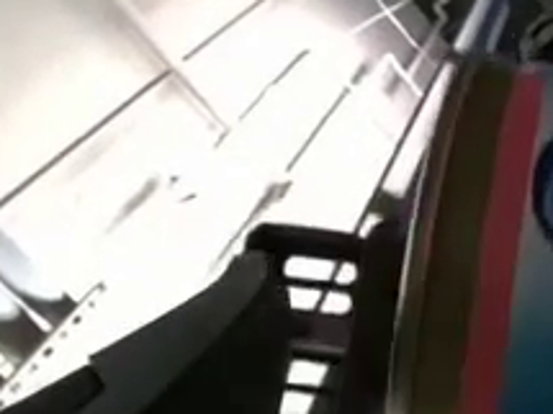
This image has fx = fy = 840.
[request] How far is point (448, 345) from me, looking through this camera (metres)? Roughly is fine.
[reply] 0.10 m
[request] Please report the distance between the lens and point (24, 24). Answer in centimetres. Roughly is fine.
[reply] 282 cm
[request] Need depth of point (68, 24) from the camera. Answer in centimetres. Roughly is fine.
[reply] 292 cm
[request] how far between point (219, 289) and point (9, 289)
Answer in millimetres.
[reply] 2203 mm
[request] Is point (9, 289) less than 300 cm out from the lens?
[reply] yes
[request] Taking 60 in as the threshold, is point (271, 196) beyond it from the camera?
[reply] yes
